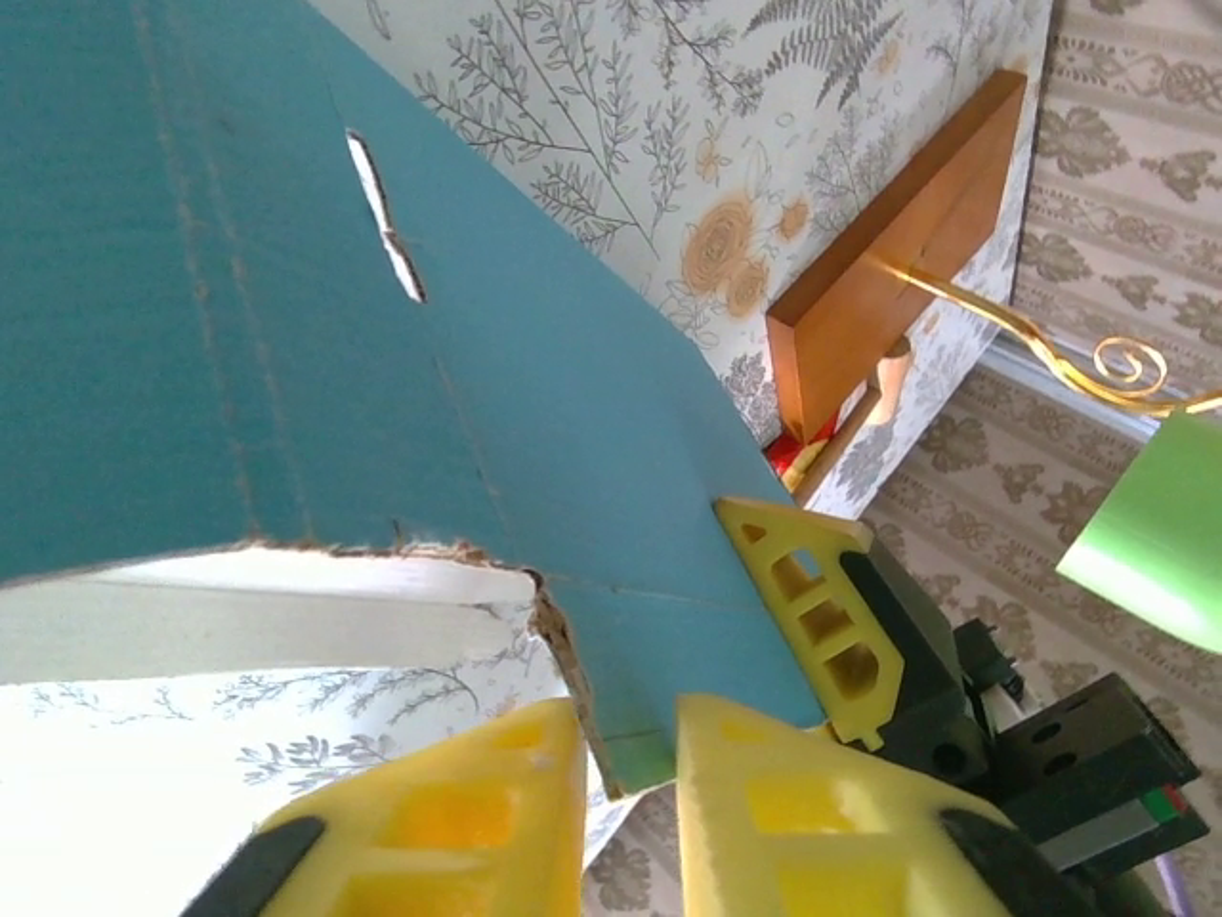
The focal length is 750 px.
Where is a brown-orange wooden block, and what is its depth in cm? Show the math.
Pixel: (898, 239)
Edge pixels: (777, 395), (1022, 102)
Span in the image = sqrt((1022 - 777)**2 + (395 - 102)**2) = 382 px
Physical span ~ 22.1 cm
Distance = focal length * physical span / span in the image = 750 * 22.1 / 382 = 43.4 cm
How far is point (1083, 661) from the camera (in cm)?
66.5
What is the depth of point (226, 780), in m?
0.278
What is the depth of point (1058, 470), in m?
0.732
